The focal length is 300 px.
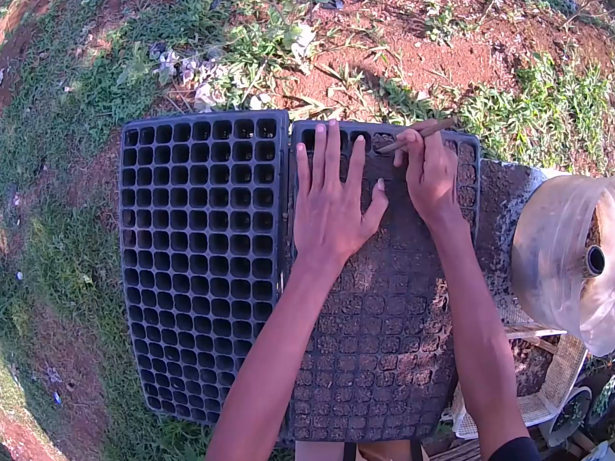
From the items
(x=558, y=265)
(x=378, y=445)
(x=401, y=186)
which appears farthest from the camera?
(x=378, y=445)

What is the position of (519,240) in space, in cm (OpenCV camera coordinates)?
(29.8, 1.5, 34.1)

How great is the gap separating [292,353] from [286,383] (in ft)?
0.111

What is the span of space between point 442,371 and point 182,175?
1.634ft

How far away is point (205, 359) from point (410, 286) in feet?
1.086

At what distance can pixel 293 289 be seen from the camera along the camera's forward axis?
336 millimetres

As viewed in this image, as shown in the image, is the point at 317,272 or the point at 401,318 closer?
the point at 317,272

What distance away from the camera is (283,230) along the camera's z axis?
0.404m

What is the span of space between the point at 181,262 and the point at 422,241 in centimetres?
34.4

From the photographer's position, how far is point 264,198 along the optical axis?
0.420m

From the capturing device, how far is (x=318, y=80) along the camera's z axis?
3.530 ft

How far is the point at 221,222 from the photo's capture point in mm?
396

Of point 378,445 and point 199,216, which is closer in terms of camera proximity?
point 199,216

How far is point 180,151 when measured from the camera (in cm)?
38.8

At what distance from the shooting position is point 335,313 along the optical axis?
0.400 meters

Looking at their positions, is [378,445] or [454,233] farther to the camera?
[378,445]

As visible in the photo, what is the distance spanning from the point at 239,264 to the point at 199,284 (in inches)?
2.82

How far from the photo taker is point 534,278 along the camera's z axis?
30.6cm

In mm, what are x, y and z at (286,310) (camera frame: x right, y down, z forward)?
(-23, 89, 319)

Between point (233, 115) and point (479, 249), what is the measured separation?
1.401ft

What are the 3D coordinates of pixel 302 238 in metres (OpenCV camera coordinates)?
(-0.006, 0.010, 0.369)

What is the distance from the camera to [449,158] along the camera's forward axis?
0.308 metres

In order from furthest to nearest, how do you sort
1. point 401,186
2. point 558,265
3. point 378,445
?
point 378,445, point 401,186, point 558,265
